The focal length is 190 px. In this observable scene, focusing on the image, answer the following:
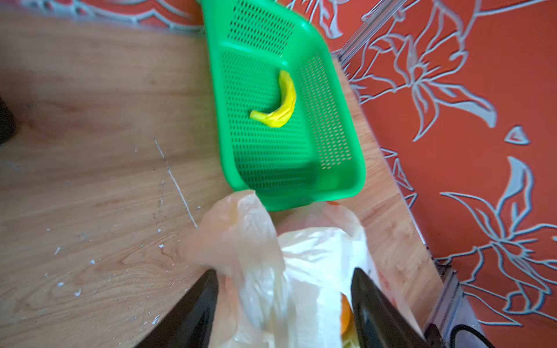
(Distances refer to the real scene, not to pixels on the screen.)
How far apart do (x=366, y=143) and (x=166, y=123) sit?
50.3 cm

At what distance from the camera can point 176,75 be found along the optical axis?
33.6cm

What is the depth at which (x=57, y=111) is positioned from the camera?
0.240 meters

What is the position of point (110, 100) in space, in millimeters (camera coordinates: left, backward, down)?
(242, -273, -88)

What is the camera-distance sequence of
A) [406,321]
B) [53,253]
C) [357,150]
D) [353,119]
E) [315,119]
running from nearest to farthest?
[406,321] → [53,253] → [357,150] → [315,119] → [353,119]

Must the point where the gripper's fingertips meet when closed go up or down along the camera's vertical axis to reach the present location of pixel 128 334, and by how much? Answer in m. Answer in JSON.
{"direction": "down", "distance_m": 0.118}

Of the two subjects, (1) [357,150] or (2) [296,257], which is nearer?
(2) [296,257]

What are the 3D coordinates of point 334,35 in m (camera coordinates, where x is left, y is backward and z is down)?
(-0.161, -0.610, -0.384)

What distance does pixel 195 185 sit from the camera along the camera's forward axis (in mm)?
295

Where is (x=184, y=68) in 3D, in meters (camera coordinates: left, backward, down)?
(0.176, -0.348, -0.166)

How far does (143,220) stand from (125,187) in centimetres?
4.6

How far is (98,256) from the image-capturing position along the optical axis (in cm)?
21.8

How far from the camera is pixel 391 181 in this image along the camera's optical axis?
1.899ft

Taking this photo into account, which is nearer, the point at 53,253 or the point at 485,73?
the point at 53,253

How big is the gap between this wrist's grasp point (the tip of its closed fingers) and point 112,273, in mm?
236

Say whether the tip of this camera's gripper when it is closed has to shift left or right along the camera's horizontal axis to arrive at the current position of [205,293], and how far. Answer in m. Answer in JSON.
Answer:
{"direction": "left", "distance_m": 0.031}

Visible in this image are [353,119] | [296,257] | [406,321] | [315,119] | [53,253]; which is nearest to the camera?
[406,321]

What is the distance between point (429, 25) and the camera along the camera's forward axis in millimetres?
517

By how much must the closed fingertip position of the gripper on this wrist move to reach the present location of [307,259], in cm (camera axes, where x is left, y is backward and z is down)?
(-2.1, -6.5, 1.9)

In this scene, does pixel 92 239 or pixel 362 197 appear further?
pixel 362 197

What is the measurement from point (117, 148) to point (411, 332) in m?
0.335

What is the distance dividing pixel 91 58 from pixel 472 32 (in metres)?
0.758

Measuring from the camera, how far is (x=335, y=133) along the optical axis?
0.400 metres

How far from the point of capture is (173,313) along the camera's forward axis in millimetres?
66

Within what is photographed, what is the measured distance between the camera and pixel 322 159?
1.386ft

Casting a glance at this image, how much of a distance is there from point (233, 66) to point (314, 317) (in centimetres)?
41.0

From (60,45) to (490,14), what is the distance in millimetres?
798
